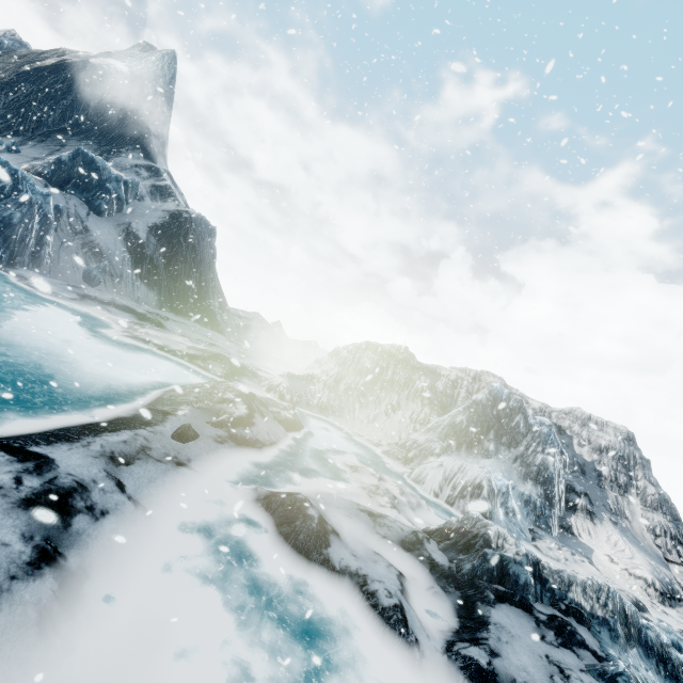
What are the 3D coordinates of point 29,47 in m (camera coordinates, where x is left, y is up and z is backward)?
(56.53, 53.24, -61.84)

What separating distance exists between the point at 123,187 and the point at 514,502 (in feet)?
124

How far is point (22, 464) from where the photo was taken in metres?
4.05

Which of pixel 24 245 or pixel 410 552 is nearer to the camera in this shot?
pixel 410 552

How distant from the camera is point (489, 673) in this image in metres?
4.25

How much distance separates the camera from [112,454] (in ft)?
17.4

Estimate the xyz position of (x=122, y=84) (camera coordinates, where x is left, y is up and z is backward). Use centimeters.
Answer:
(2842, 3326, -4425)

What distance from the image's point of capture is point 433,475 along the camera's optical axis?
1190 cm

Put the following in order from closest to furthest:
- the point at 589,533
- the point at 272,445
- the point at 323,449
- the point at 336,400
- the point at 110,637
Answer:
the point at 110,637
the point at 272,445
the point at 323,449
the point at 589,533
the point at 336,400

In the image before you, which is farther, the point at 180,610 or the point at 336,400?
the point at 336,400

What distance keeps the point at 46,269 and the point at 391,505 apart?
2597 cm

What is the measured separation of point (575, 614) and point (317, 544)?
455 centimetres

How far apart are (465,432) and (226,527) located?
13.0 metres

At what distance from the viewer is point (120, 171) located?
1391 inches

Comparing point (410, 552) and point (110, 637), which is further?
point (410, 552)

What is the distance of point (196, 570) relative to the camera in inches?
172

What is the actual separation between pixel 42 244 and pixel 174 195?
63.4 ft

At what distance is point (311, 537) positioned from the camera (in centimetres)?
536

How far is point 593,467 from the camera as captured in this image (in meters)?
16.8

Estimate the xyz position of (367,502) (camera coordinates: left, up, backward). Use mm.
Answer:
(-641, -3939, -8375)

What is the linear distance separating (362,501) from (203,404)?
15.7ft

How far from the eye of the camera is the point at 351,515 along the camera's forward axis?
23.7ft

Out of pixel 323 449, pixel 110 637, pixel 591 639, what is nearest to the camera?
pixel 110 637
